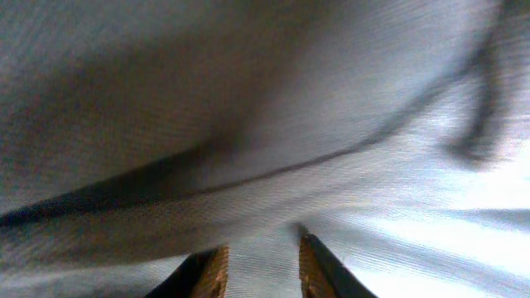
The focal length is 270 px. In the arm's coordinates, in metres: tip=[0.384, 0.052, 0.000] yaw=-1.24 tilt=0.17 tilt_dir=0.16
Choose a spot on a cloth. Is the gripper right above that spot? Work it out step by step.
Cloth: pixel (245, 88)
Where the gripper would land: (263, 244)
Error right in the image ≈ -0.006 m
Error up in the image ≈ 0.054 m
Image right, in the arm's axes = (cos(yaw), sin(yaw)) = (cos(-1.24), sin(-1.24)) = (0.325, -0.946)
Image up, in the arm's axes = (-sin(yaw), cos(yaw)) = (0.946, 0.325)
Move = error right × image right + error up × image up = -0.006 × (0.325, -0.946) + 0.054 × (0.946, 0.325) = (0.049, 0.023) m
New position = tip + move = (0.384, 0.052) + (0.049, 0.023) = (0.433, 0.075) m
Length of the move = √(0.049² + 0.023²) = 0.054 m
Lined up (within 0.02 m)? 0.054 ≥ 0.02, so no
